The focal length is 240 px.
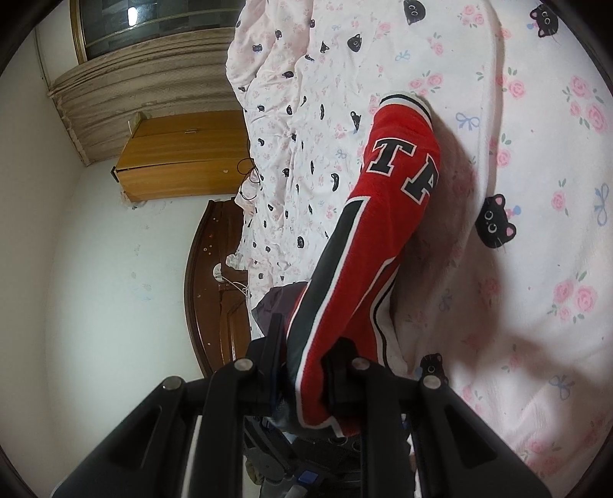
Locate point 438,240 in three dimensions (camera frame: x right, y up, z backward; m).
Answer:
(0.099, 0.013, -0.147)

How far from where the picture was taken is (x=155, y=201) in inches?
70.28

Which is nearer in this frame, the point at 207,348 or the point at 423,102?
the point at 423,102

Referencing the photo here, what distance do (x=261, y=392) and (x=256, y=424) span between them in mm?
128

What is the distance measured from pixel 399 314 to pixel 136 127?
2396 millimetres

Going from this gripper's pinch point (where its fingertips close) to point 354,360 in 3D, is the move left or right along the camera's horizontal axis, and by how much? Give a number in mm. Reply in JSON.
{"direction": "right", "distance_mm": 20}

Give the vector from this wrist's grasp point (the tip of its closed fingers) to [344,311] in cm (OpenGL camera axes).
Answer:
(1.6, 1.6, 4.1)

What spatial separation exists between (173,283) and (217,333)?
0.510 meters

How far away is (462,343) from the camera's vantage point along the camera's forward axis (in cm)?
13.2

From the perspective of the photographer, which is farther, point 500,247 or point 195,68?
point 195,68

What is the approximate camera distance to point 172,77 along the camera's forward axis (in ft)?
4.131

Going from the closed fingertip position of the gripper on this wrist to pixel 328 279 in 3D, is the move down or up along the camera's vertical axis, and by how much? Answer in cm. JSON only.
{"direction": "up", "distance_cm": 2.8}

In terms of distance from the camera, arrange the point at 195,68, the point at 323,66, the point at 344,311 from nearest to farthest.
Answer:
the point at 344,311, the point at 323,66, the point at 195,68

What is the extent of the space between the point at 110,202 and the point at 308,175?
223.3cm

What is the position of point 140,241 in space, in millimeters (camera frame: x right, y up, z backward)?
(-1320, 133, -1634)

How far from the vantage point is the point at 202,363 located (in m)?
1.352

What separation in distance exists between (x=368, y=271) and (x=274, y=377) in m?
0.056

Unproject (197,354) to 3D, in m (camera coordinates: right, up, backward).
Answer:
(-0.674, -0.643, -1.368)

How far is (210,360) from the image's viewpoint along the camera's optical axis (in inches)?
54.19

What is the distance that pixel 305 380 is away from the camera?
0.075m

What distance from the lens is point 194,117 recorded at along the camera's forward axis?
1664mm

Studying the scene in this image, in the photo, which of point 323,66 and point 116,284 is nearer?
point 323,66

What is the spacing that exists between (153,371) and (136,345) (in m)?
0.224

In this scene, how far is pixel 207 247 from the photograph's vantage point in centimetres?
168.6

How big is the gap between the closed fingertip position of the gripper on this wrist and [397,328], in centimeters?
11.6

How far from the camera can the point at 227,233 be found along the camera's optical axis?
169.9 centimetres

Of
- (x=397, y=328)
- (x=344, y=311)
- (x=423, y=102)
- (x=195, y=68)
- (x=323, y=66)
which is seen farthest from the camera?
(x=195, y=68)
